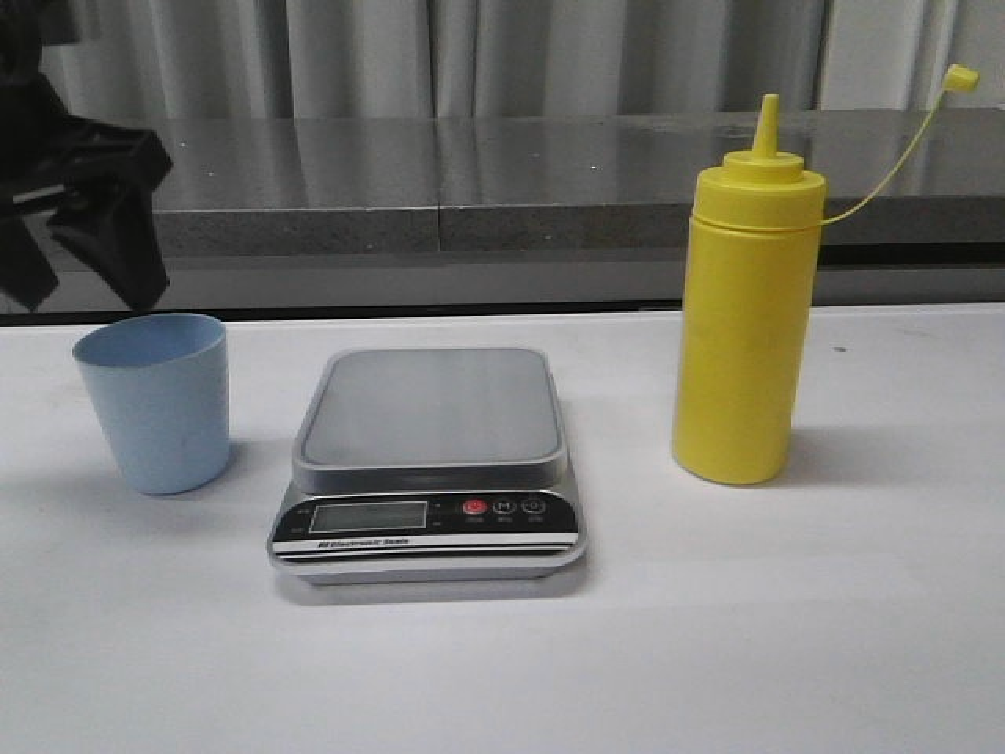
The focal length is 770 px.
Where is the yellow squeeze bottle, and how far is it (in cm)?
(759, 217), 36.9 cm
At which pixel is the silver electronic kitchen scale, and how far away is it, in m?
(409, 457), 0.393 m
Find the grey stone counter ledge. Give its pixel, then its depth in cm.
(892, 181), 122.0 cm
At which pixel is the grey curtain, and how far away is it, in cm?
(198, 58), 120.2 cm
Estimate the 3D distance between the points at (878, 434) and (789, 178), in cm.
19.0
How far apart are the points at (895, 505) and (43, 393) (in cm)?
55.3
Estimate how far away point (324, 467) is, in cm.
38.7
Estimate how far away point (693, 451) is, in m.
0.427
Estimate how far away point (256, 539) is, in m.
0.390
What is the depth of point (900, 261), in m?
0.702
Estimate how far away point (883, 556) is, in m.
0.369
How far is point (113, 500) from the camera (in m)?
0.423
